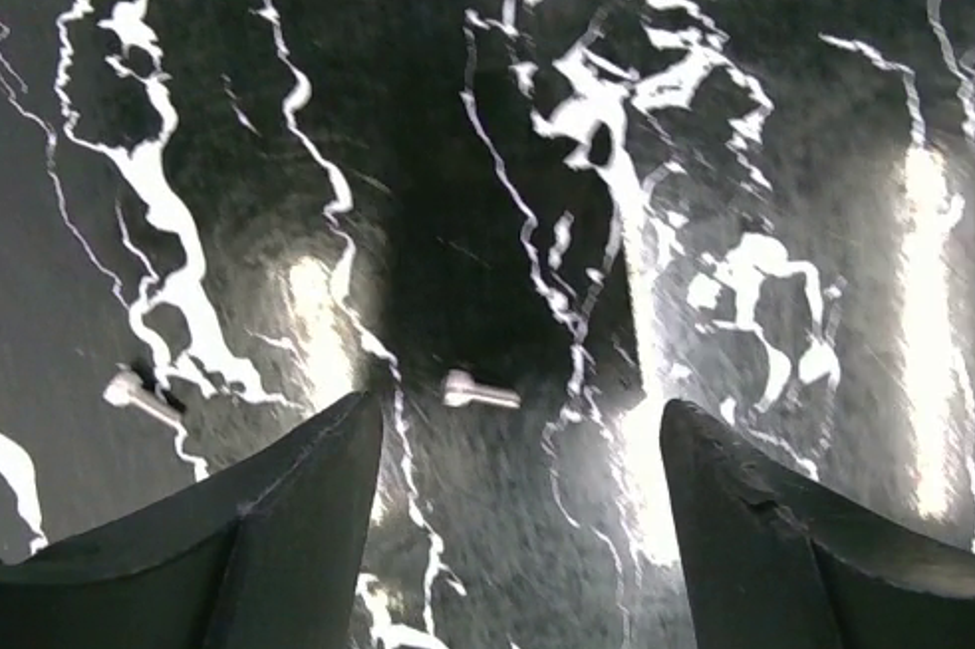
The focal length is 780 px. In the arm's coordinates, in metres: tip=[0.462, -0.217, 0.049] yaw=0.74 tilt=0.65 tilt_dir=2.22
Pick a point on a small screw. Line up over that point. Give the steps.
Small screw: at (479, 393)
Going straight down, the gripper lands at: (512, 368)
Error right in the image ≈ -0.007 m
Error up in the image ≈ -0.007 m
Image right, in the arm's axes = (cos(yaw), sin(yaw)) = (cos(0.74), sin(0.74)) = (0.738, 0.674)
Image up, in the arm's axes = (-sin(yaw), cos(yaw)) = (-0.674, 0.738)
Move = error right × image right + error up × image up = -0.007 × (0.738, 0.674) + (-0.007) × (-0.674, 0.738) = (0.000, -0.010) m
New position = tip + move = (0.462, -0.217) + (0.000, -0.010) = (0.462, -0.227) m
Distance to move = √(0.000² + (-0.010)²) = 0.010 m
Lined up to begin with (within 0.02 m)? 0.010 < 0.02, so yes
